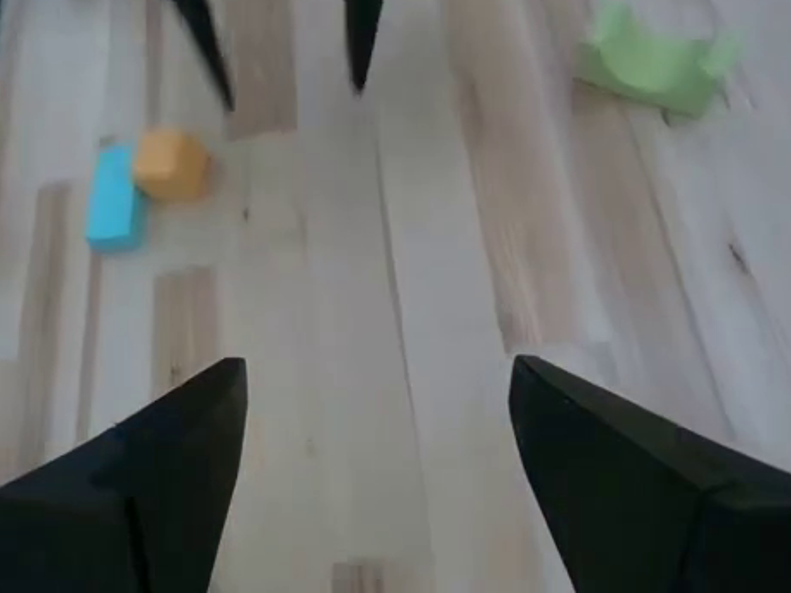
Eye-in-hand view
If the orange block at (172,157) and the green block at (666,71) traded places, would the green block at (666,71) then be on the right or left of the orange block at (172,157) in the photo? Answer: Left
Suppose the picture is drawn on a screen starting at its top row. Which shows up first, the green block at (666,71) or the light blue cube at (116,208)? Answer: The green block
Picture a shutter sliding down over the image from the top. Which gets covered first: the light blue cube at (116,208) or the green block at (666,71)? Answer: The green block
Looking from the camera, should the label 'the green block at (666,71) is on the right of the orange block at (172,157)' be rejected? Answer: No
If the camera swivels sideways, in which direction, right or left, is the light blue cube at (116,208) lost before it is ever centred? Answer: Right
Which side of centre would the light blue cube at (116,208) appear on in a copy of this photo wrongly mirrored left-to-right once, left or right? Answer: Right
